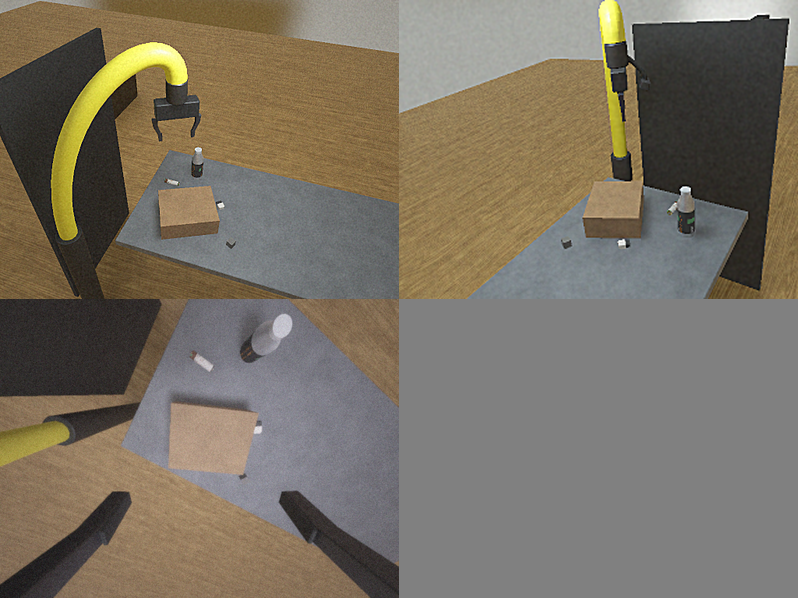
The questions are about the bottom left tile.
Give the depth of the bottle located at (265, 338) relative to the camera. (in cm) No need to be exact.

The depth is 25 centimetres.

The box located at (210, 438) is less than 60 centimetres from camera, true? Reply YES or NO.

YES

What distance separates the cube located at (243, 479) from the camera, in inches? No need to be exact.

About 19 inches from the camera.

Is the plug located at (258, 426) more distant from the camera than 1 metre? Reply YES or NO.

NO

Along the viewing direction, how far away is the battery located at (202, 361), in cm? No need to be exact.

Roughly 36 centimetres.

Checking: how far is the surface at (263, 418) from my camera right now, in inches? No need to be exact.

Maybe 17 inches.

